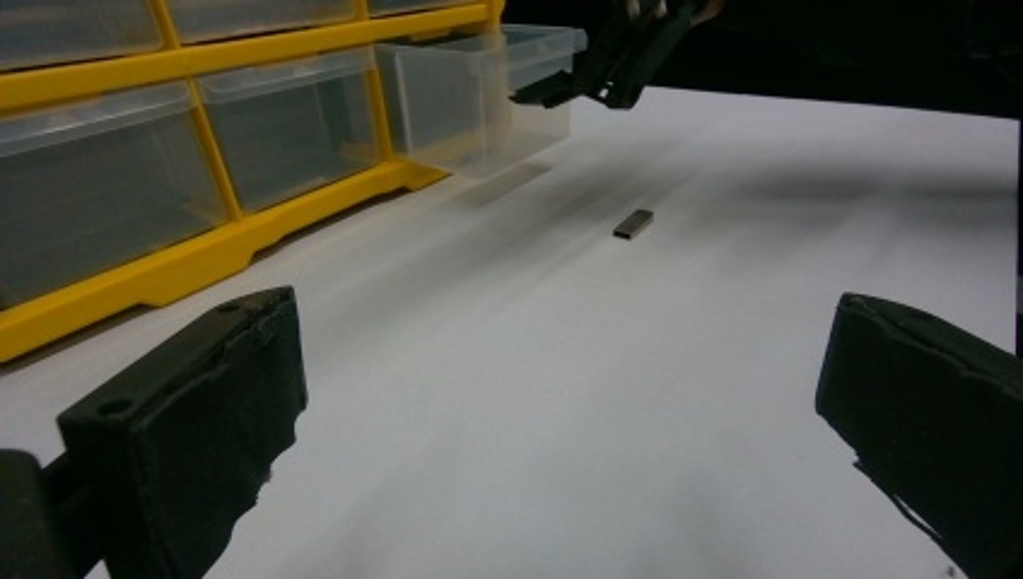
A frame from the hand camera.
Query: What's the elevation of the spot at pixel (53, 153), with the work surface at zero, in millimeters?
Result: 84
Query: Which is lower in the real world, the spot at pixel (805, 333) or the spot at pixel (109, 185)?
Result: spot at pixel (805, 333)
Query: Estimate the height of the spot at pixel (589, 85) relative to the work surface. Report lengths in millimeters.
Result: 86
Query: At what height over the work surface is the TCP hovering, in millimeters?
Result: 79
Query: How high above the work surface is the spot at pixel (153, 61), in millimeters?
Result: 115
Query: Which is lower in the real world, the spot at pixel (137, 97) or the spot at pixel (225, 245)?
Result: spot at pixel (225, 245)
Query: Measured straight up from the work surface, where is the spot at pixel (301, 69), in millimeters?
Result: 99
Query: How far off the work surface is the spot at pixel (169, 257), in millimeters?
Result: 24
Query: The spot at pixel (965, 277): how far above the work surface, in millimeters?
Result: 0
